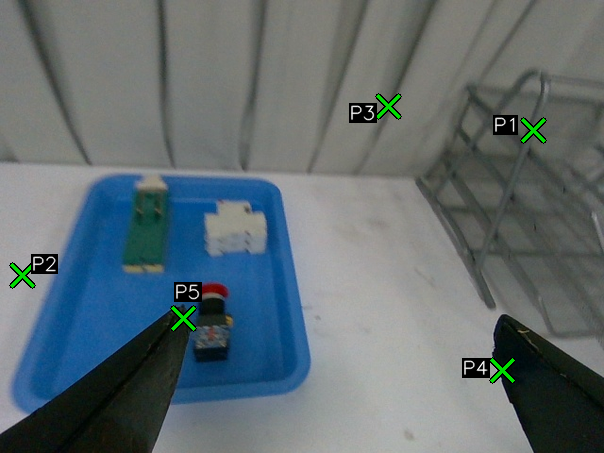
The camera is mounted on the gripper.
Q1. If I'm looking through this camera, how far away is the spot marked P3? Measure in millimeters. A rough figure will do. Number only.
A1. 573

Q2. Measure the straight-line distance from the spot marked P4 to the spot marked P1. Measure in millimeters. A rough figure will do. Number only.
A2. 436

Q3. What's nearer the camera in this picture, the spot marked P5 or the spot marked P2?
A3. spot marked P5

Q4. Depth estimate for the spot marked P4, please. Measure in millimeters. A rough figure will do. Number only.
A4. 93

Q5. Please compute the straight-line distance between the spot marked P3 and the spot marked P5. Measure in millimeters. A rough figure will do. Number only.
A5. 549

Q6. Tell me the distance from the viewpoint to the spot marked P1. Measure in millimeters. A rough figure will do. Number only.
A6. 436

